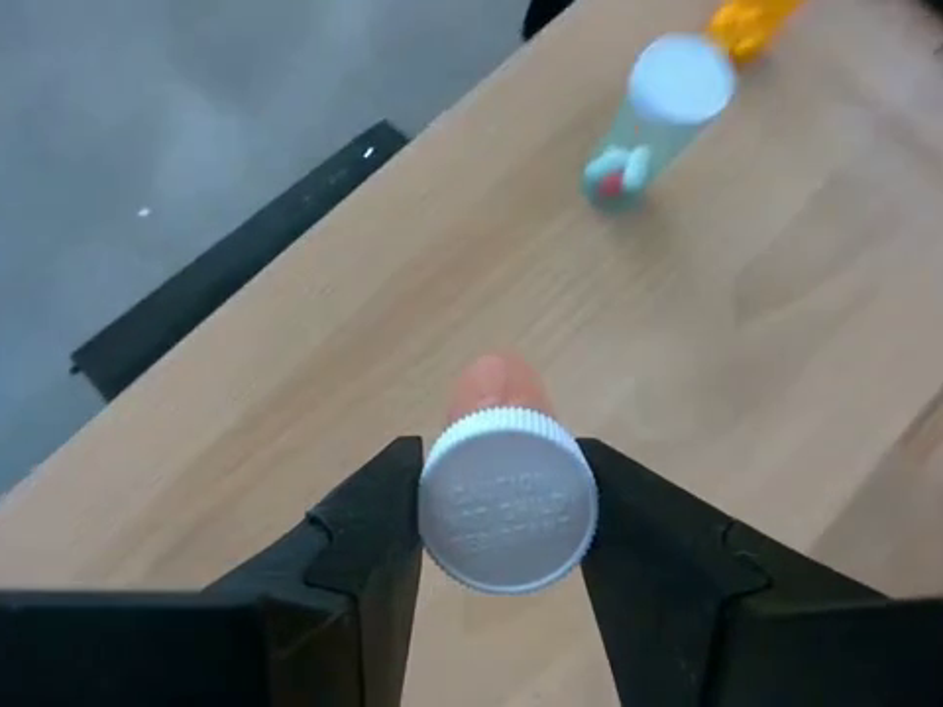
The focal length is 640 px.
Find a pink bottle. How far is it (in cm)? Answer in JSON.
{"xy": [501, 491], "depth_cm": 8.9}
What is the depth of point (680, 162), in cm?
23.1
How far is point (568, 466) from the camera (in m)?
0.088
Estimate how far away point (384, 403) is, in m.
0.207
